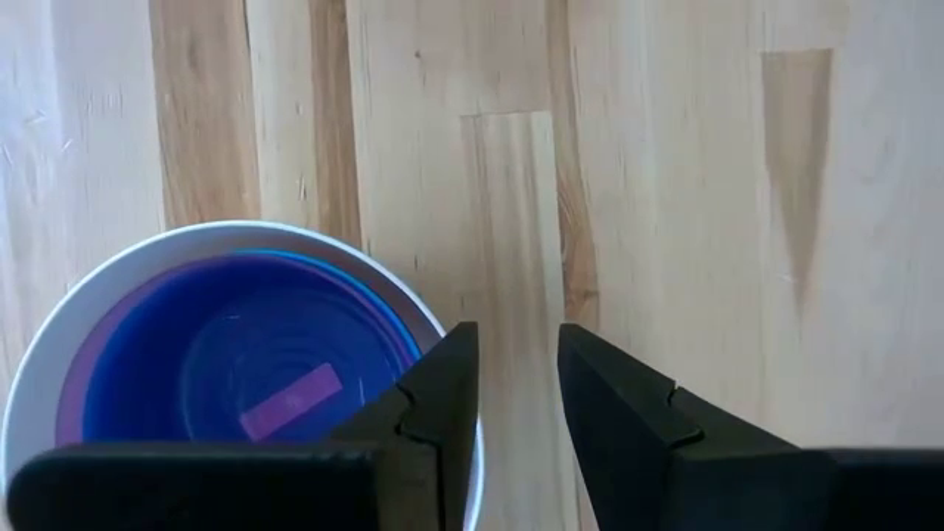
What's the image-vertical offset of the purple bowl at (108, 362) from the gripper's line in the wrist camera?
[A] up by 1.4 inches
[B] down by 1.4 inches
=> B
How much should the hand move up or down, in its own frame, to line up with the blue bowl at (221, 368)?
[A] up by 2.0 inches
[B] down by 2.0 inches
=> B
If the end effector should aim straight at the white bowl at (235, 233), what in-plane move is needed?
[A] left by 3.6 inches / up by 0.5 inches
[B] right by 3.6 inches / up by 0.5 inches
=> A
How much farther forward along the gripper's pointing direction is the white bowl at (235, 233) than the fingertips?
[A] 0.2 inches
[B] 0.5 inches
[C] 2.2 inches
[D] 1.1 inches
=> C
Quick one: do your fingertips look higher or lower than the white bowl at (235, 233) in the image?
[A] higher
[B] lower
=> B
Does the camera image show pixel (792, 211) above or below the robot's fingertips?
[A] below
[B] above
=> B
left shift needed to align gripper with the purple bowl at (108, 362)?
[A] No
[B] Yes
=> B
